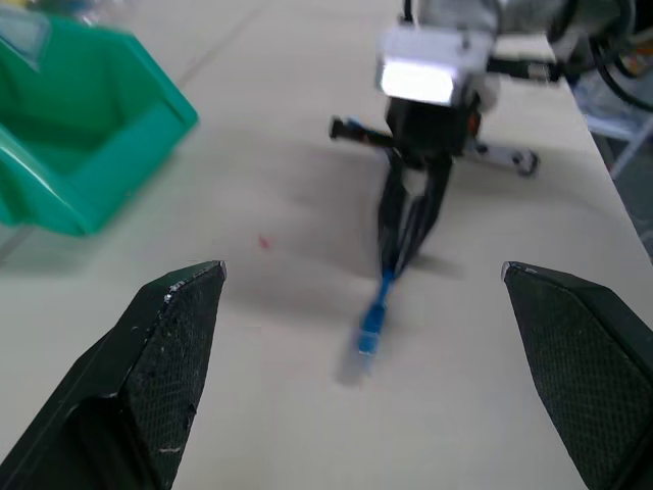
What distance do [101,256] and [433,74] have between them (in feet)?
0.653

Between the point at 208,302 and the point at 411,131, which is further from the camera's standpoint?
the point at 411,131

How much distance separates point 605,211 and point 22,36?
40.5 centimetres

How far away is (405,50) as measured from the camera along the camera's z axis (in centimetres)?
17.4

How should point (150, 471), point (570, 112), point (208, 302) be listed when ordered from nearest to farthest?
point (150, 471), point (208, 302), point (570, 112)

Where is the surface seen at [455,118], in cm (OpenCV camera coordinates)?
(6.7, -6.7, 21.0)

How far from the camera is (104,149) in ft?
0.719

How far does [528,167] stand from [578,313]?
0.855 ft

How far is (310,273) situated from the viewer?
227 millimetres

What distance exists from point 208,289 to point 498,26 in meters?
0.199

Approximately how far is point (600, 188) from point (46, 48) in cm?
39.8

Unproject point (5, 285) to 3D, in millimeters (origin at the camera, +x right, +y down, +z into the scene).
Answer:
(-169, 20, 208)

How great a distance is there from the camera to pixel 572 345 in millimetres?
73

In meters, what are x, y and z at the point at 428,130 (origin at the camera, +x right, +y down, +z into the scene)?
(0.054, -0.062, 0.214)

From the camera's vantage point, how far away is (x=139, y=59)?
0.243 meters

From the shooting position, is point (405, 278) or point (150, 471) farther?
point (405, 278)

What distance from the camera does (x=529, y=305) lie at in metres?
0.090

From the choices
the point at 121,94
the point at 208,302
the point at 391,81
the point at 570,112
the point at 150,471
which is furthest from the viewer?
the point at 570,112

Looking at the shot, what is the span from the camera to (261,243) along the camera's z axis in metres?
0.241

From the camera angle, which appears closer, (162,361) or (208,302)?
(162,361)

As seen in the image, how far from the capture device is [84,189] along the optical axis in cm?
20.5

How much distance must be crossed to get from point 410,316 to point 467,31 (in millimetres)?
145

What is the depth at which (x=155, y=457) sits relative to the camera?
0.205 feet
